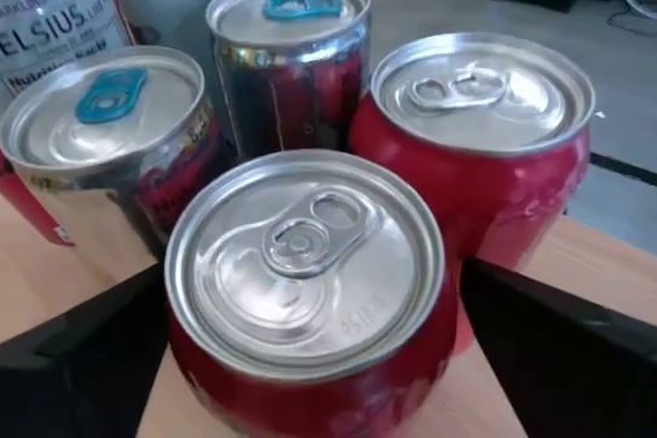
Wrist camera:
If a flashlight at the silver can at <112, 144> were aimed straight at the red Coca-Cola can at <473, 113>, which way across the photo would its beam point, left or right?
right
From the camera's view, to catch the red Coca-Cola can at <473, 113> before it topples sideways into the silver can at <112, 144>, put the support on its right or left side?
left
